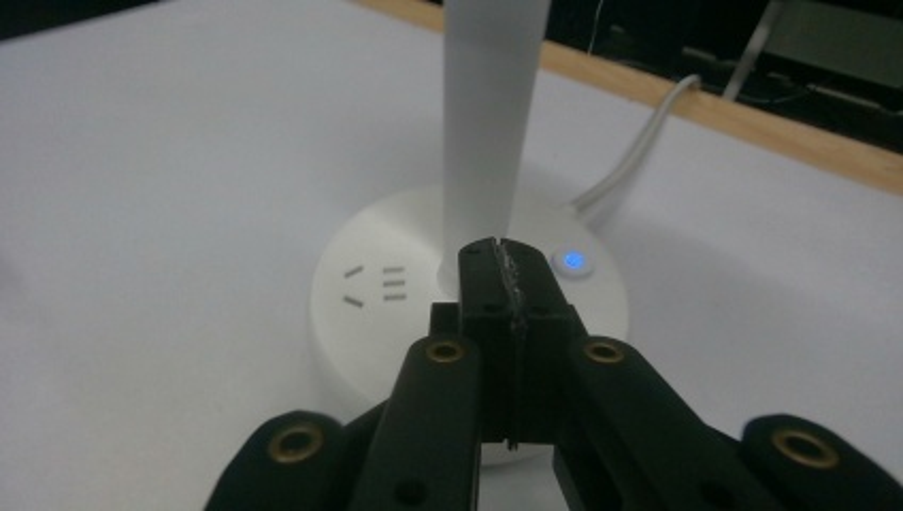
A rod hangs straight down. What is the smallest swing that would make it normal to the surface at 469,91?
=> 88°
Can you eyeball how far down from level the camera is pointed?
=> 47°
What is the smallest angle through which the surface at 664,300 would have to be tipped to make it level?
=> 0°
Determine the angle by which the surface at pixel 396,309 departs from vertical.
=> 88°
